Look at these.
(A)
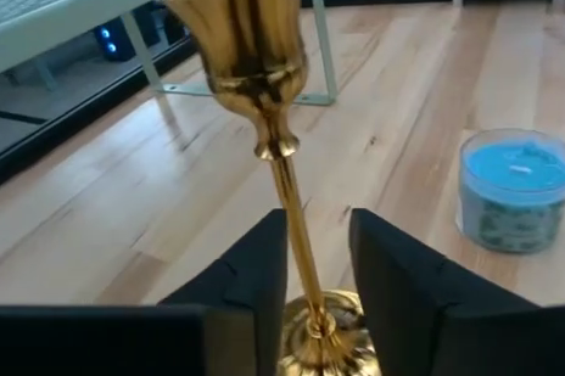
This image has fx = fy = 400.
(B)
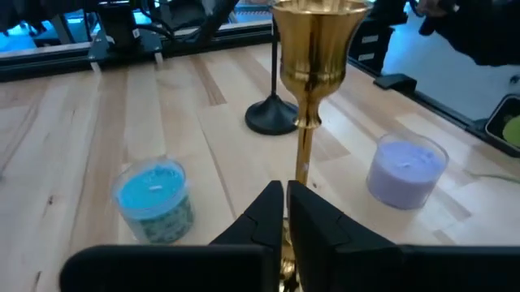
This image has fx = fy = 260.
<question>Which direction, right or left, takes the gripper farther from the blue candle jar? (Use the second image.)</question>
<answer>Right</answer>
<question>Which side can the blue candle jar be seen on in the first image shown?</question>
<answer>Right</answer>
